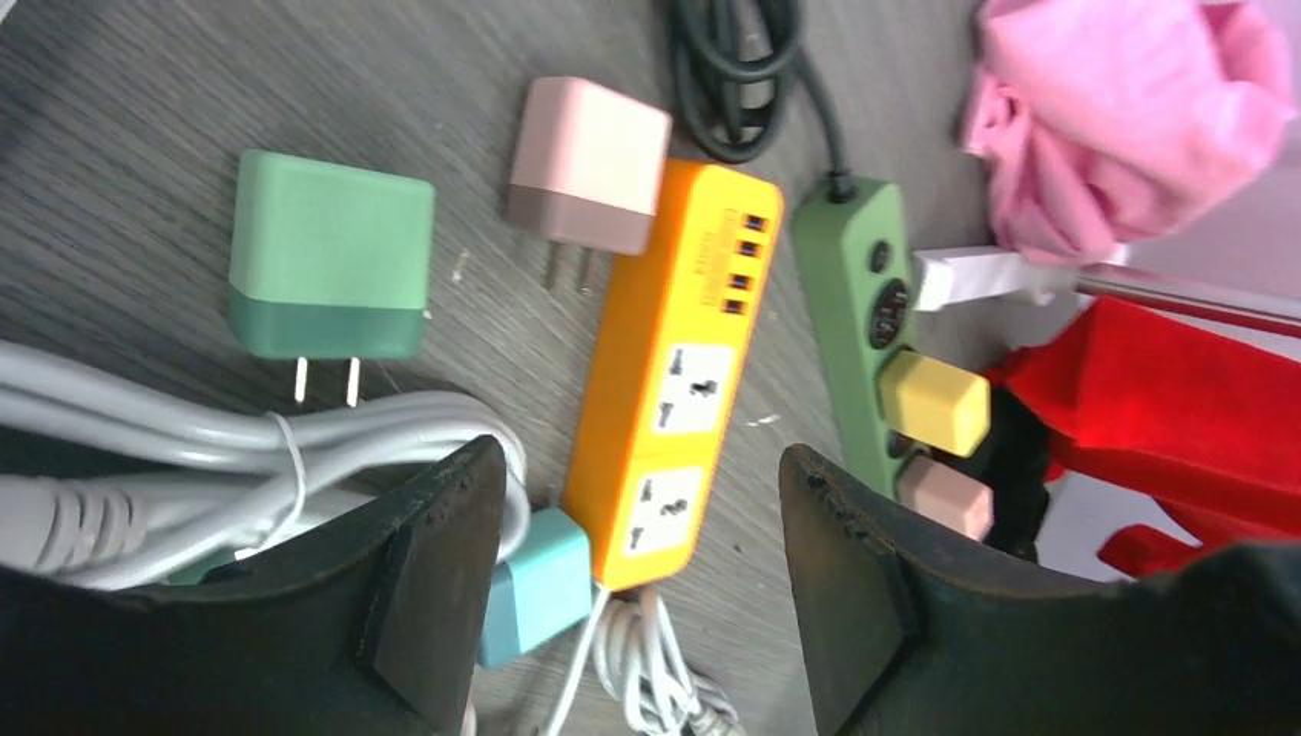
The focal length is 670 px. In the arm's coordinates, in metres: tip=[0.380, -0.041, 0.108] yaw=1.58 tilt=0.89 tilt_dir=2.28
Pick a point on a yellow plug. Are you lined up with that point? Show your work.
Yellow plug: at (680, 313)
Going straight down, the gripper lands at: (453, 361)
Error right in the image ≈ 0.068 m
Error up in the image ≈ 0.009 m
Image right, in the arm's axes = (cos(yaw), sin(yaw)) = (cos(1.58), sin(1.58)) = (-0.009, 1.000)
Image up, in the arm's axes = (-sin(yaw), cos(yaw)) = (-1.000, -0.009)
Move = error right × image right + error up × image up = 0.068 × (-0.009, 1.000) + 0.009 × (-1.000, -0.009) = (-0.010, 0.068) m
Goal = tip + move = (0.380, -0.041) + (-0.010, 0.068) = (0.370, 0.027) m
Length of the move = √((-0.010)² + 0.068²) = 0.069 m
Lined up (within 0.02 m)? 0.069 ≥ 0.02, so no
